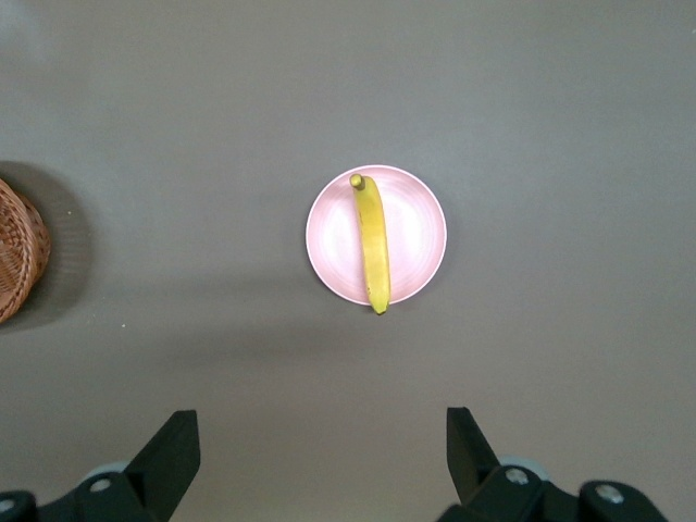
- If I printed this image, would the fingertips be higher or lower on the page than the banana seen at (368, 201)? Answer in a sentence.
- The fingertips are lower in the image.
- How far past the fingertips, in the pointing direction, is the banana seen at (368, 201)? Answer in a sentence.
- Measured along the approach axis, the fingertips are short of the banana by 396 mm.
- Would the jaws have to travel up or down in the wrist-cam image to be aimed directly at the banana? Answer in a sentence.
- In the camera picture, the vertical way to aim at the banana is up.
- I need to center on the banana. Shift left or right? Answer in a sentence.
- The lateral correction needed for the banana is to the right.
